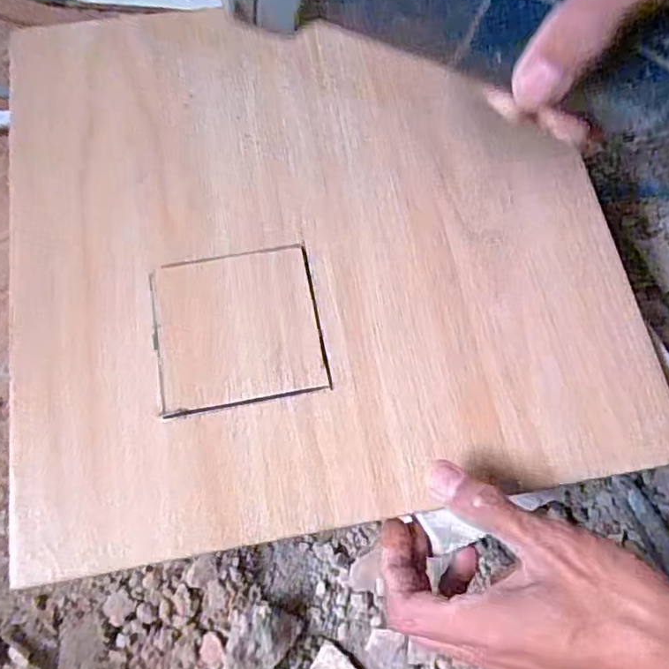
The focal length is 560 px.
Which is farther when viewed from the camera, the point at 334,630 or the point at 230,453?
the point at 334,630

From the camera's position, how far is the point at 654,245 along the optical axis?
480 millimetres

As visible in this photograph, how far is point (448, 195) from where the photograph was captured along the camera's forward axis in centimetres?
39.0

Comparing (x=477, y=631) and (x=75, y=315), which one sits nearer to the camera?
(x=477, y=631)

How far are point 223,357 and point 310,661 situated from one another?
8.67 inches

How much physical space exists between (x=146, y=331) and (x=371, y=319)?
0.459 ft

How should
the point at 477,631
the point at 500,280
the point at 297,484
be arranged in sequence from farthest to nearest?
1. the point at 500,280
2. the point at 297,484
3. the point at 477,631

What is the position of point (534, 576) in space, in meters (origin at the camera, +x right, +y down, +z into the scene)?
(0.098, 0.118, 0.272)

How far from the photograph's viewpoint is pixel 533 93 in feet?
0.756

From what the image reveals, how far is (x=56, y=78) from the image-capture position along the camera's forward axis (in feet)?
1.379

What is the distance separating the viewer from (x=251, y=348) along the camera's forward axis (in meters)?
0.349

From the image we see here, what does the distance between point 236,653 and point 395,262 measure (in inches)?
10.68

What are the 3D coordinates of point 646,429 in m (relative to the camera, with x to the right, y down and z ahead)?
(0.189, 0.057, 0.338)

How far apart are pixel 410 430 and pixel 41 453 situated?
0.217m

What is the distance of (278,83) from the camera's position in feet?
1.328

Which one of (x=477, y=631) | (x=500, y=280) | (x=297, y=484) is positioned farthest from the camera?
(x=500, y=280)

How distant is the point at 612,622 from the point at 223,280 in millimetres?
278

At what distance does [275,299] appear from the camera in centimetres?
35.9

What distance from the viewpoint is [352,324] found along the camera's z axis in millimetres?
357

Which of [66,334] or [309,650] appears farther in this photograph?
[309,650]

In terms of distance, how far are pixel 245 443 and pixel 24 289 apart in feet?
0.570

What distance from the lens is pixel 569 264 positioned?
37.5 cm

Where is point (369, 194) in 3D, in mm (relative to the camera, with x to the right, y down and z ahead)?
(24, -96, 387)
